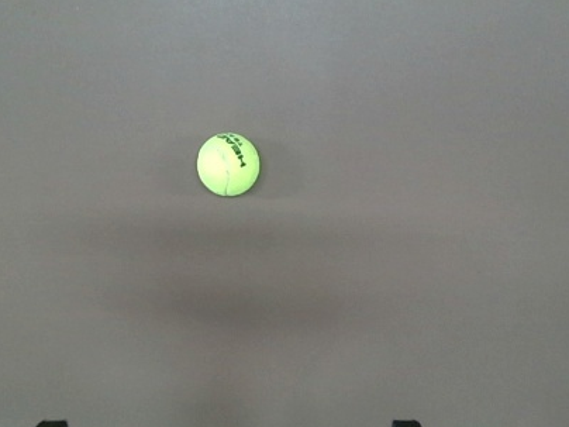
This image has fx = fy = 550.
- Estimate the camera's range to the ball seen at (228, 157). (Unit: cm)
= 55.8
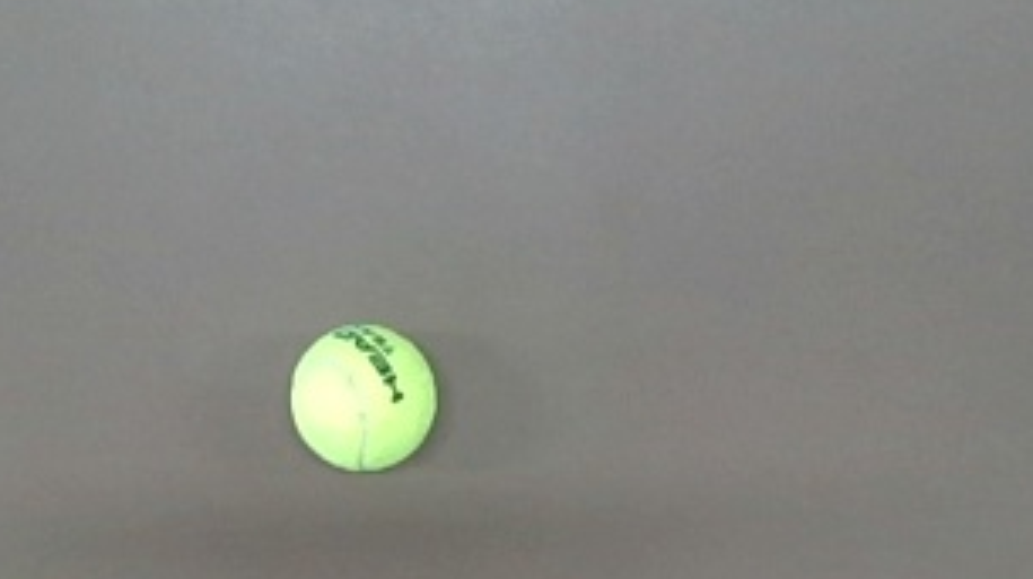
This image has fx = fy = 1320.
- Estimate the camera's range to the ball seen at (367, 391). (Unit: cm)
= 57.9
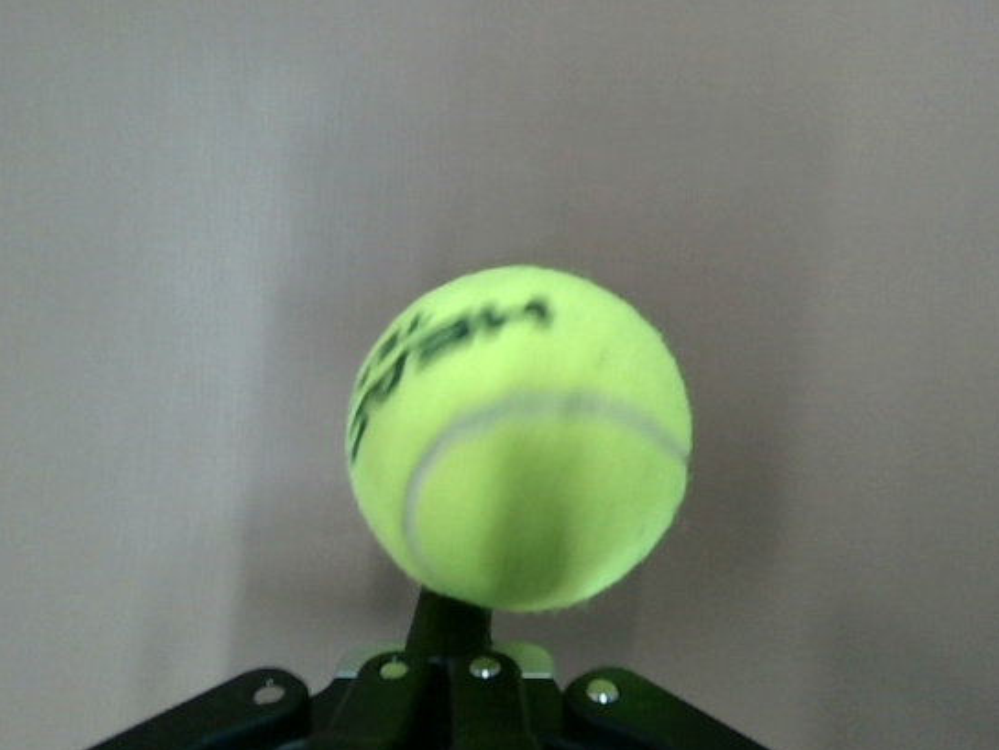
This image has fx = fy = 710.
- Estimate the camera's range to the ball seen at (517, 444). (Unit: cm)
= 11.5
